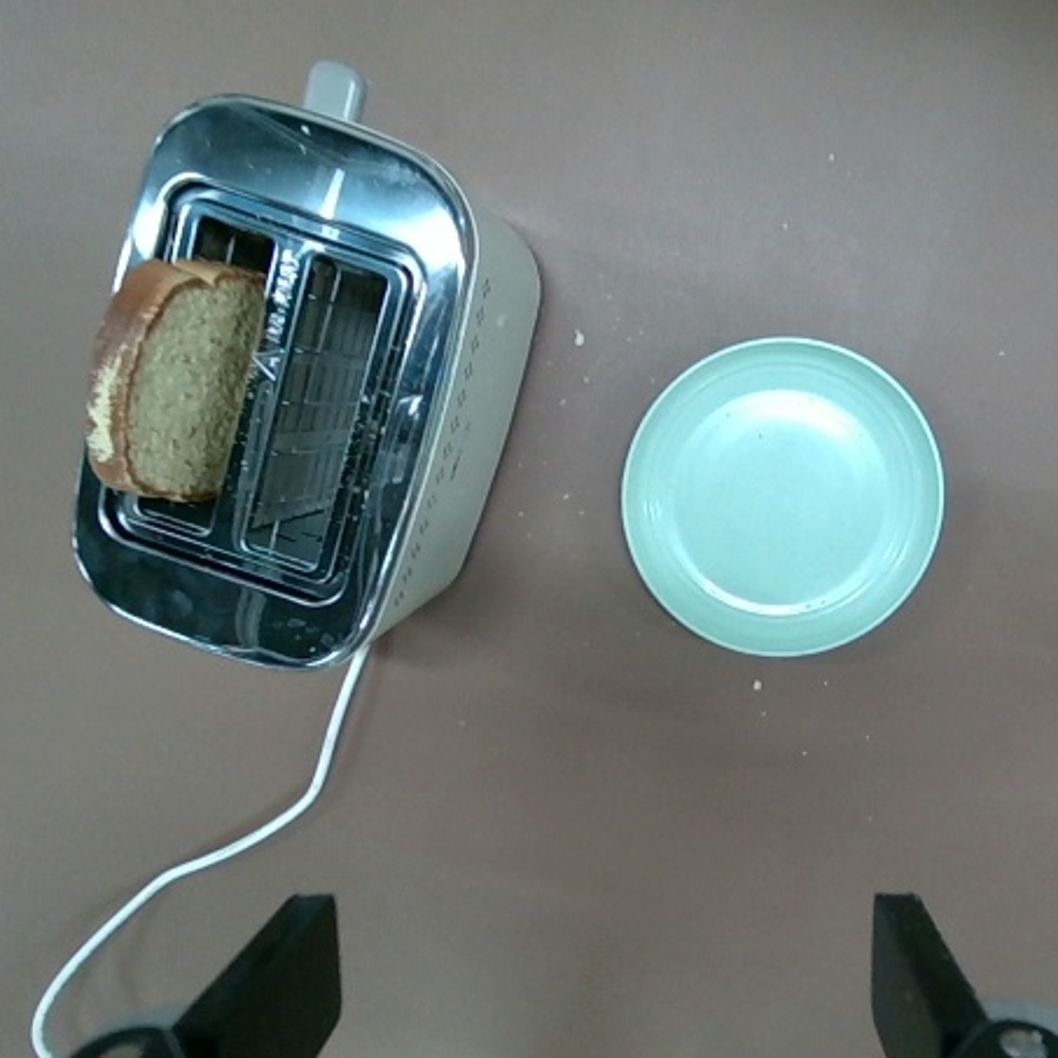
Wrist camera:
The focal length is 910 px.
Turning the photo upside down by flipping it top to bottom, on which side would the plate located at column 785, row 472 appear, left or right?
right
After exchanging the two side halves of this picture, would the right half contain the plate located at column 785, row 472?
no
